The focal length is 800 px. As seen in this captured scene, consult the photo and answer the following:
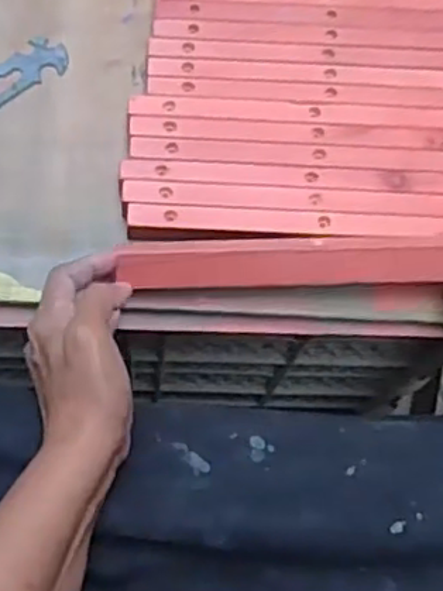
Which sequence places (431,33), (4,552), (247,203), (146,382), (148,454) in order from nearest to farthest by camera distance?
(4,552)
(148,454)
(247,203)
(431,33)
(146,382)

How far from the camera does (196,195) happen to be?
517mm

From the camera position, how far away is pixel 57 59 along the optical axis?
566 millimetres

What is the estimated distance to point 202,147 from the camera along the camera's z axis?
1.735ft

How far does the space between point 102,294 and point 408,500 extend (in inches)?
7.50

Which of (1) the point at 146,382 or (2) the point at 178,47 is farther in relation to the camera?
(1) the point at 146,382

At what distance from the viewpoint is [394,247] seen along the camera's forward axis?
20.37 inches

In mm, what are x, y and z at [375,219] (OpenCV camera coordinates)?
(97, -49, 522)

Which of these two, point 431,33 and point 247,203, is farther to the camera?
point 431,33

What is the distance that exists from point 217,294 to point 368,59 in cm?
19.9

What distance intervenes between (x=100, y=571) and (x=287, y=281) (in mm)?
207

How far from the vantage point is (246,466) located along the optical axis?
1.459 ft

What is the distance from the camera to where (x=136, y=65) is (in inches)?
22.52

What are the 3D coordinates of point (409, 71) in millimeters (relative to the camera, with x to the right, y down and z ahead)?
(128, -154, 563)

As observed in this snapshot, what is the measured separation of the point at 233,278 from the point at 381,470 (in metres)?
0.143

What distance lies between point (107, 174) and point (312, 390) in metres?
0.286

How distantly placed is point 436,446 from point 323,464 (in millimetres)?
61

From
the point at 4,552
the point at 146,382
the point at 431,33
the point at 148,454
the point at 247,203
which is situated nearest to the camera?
the point at 4,552

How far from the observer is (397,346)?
1.998 feet

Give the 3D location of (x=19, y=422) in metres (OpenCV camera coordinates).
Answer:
(-0.113, 0.071, 0.436)

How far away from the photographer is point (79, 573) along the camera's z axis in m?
0.384

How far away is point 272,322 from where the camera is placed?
1.765ft

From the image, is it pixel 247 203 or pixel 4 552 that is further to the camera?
pixel 247 203
